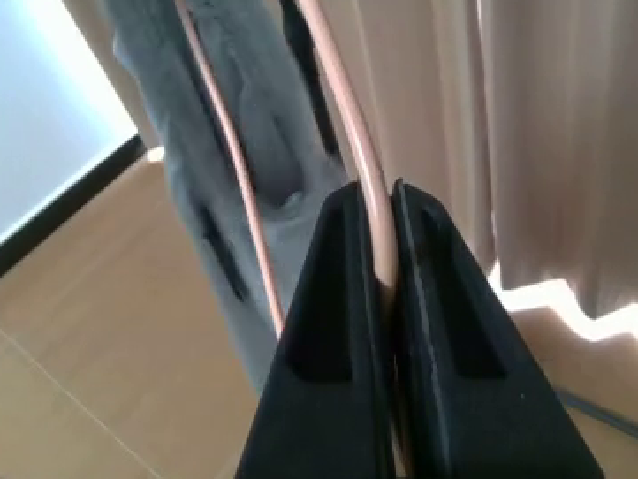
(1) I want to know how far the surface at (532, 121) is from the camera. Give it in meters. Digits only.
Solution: 0.885
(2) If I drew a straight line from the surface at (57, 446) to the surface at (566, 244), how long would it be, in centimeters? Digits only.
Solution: 140.5
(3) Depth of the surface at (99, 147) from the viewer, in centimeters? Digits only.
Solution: 206.2
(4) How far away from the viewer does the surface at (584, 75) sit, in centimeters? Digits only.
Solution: 77.8
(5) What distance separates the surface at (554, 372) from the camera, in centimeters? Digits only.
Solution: 111.0
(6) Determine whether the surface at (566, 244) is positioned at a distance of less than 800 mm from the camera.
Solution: No
